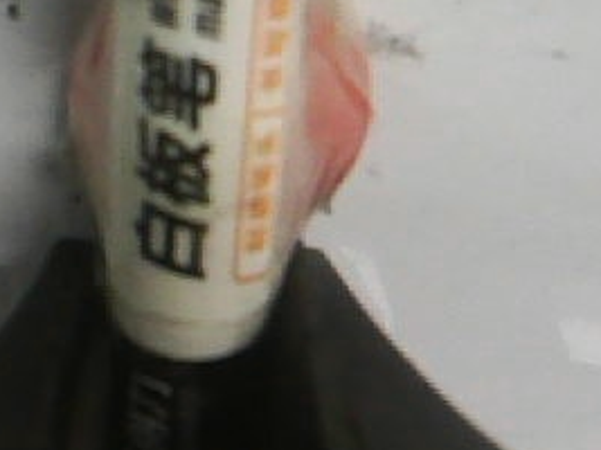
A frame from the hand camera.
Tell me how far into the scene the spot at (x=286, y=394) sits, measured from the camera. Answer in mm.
100 millimetres
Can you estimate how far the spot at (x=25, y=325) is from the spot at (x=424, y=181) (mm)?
53 millimetres
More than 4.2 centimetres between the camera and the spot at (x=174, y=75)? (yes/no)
Yes
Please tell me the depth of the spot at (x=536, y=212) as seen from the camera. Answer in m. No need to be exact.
0.14 metres
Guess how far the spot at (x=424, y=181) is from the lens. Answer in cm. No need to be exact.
13 centimetres
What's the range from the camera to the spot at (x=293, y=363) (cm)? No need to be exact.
10 centimetres
